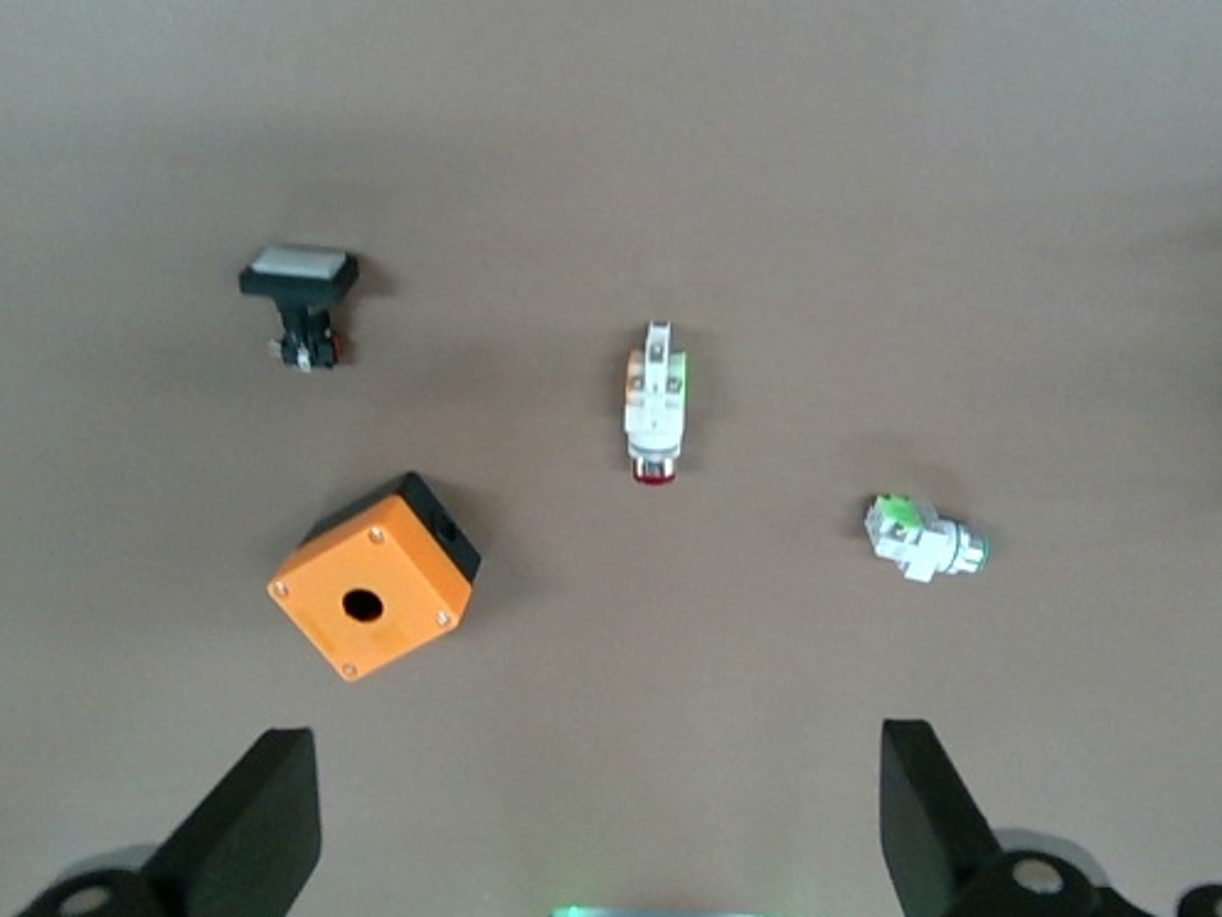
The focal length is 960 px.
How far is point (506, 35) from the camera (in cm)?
45.3
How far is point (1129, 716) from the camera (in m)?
0.593
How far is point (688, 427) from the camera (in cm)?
52.8
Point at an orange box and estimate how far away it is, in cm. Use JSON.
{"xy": [375, 582], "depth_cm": 49.3}
